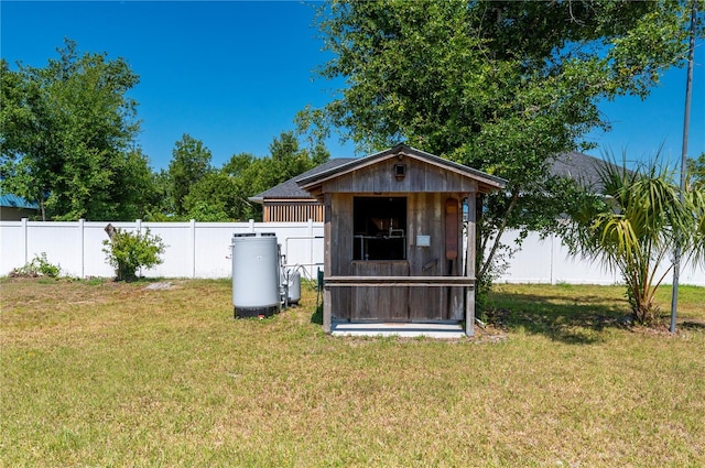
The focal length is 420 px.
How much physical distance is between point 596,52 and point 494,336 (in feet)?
15.2

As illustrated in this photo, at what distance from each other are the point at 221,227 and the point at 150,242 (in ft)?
6.27

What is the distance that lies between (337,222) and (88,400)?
12.7 feet

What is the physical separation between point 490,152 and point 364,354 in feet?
10.6

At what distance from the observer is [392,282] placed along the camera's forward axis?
5.85 m

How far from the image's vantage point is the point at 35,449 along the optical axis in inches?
112

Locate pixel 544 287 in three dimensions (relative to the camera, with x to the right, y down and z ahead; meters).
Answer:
(4.89, 1.37, 10.72)

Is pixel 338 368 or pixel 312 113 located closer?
pixel 338 368

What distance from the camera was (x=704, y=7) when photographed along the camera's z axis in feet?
18.9

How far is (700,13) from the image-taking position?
5926mm

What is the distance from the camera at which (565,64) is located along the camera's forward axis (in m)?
5.71

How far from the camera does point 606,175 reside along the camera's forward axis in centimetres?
668

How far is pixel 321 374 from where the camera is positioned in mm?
4355

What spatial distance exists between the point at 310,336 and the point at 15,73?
16568mm

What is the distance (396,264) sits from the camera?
6.55 metres

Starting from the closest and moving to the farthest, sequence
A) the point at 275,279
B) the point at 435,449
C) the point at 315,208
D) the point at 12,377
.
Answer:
1. the point at 435,449
2. the point at 12,377
3. the point at 275,279
4. the point at 315,208

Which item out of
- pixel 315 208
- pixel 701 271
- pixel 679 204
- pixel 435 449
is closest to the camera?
pixel 435 449

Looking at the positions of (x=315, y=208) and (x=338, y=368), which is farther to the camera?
(x=315, y=208)

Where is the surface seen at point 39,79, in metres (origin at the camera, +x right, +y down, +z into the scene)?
(-11.54, -5.68, 15.52)

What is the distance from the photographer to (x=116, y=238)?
10984mm

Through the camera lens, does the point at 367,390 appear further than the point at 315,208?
No

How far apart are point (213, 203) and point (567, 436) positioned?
76.4ft

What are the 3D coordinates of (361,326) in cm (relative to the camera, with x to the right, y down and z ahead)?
(14, 139, 635)
